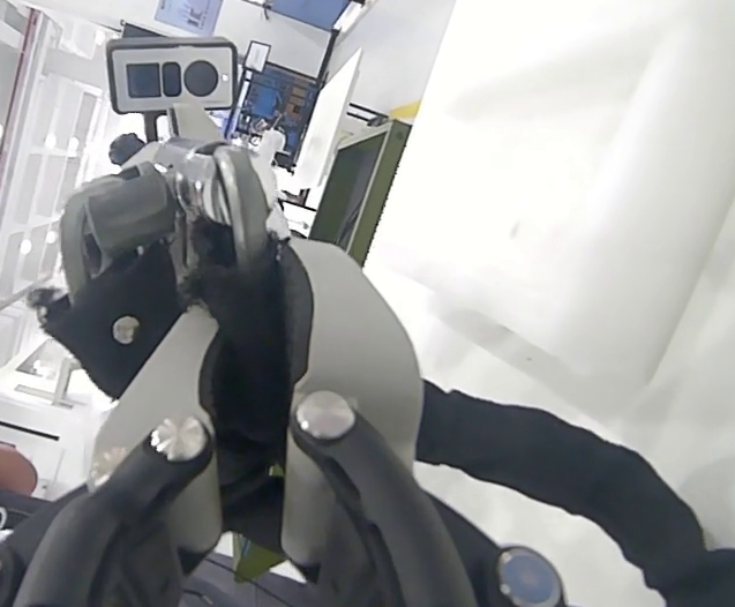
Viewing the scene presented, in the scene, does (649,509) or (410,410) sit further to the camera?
(649,509)

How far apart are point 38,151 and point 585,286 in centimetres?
693.6

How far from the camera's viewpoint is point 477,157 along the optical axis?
441 mm

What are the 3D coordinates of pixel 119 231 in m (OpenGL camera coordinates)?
(-0.051, 0.015, -0.107)

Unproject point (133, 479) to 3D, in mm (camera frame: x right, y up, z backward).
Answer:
(-33, -26, -75)

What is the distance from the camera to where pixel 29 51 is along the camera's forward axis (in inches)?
210.91

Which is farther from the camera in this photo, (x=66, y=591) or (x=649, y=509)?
(x=649, y=509)

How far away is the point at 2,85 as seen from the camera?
16.864 ft

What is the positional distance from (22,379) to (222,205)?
22.182 ft

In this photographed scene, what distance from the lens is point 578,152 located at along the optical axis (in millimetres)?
326

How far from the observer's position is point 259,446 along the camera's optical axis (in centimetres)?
12.1

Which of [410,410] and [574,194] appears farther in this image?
[574,194]

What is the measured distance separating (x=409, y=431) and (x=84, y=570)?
5.8 centimetres

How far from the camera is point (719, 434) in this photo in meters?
0.22

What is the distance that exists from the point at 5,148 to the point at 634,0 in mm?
6709

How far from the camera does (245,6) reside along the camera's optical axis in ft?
17.54

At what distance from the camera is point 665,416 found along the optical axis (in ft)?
0.81

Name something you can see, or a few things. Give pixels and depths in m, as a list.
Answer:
- lock [117, 224]: 0.107 m
